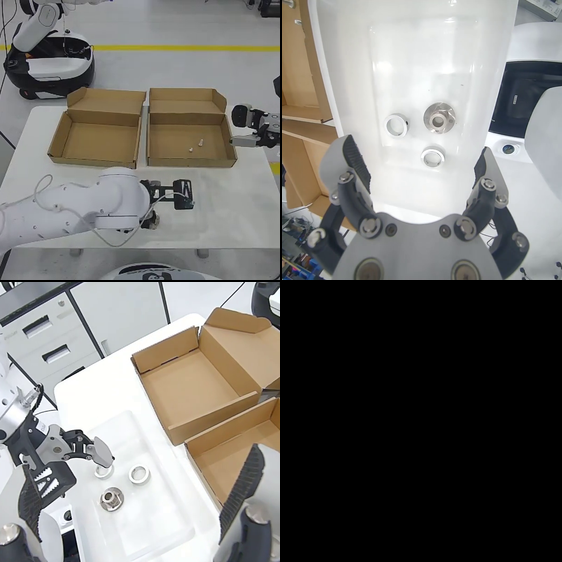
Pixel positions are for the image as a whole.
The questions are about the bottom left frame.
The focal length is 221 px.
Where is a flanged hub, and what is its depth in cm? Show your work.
Pixel: (111, 498)
Opposite edges: (100, 504), (122, 494)
Size in pixels = √((122 − 100)² + (504 − 494)²) = 24 px
Real size ≈ 5.5 cm
Distance = focal length × real size / size in pixels = 221 × 5.5 / 24 = 50.6 cm
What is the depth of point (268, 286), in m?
1.353
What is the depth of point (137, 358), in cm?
66.8
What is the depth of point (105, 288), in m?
0.851
